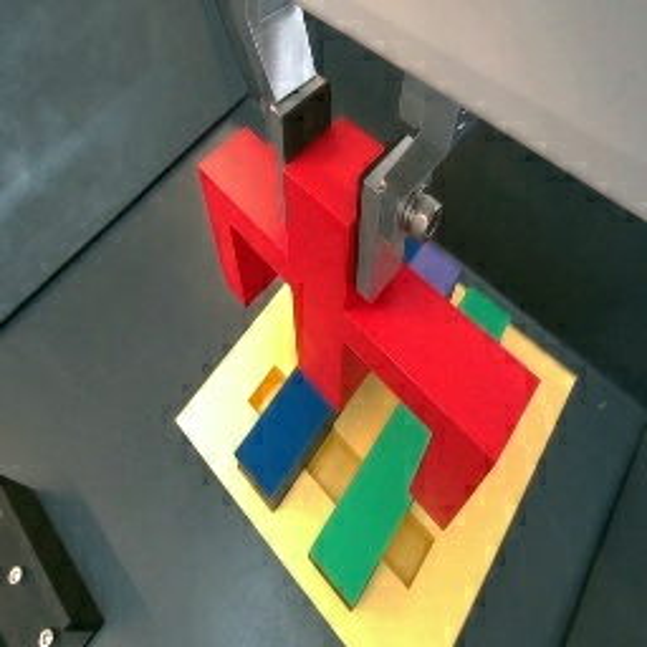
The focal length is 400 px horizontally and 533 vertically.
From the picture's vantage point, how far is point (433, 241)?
438 mm

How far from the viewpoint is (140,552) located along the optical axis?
33.1cm

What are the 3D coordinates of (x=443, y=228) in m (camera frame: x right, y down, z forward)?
(0.136, -0.076, 0.420)

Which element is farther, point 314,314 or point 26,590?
point 26,590

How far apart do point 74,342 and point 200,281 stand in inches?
5.43

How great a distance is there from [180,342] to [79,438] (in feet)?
0.373

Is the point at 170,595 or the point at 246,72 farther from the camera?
the point at 246,72

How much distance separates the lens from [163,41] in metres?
0.481

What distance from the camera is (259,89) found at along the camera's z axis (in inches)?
20.53

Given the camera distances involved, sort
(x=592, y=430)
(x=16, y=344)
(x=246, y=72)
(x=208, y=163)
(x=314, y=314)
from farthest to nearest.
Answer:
1. (x=246, y=72)
2. (x=16, y=344)
3. (x=592, y=430)
4. (x=208, y=163)
5. (x=314, y=314)

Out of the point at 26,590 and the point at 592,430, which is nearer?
the point at 26,590

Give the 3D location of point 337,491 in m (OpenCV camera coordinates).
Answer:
(0.017, 0.100, 0.311)

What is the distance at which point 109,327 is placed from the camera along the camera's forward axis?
0.416 m

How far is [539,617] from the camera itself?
300 mm

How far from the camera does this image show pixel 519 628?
0.979 feet

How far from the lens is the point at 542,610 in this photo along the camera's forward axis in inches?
11.90

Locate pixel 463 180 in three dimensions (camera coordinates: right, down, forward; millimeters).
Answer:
(140, -101, 372)

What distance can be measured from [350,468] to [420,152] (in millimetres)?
238

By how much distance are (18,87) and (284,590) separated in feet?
1.532

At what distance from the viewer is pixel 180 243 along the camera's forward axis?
45.3cm

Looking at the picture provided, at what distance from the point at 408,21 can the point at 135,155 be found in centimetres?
47.5

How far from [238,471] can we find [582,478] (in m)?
0.292

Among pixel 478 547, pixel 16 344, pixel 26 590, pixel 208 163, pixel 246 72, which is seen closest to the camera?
pixel 208 163
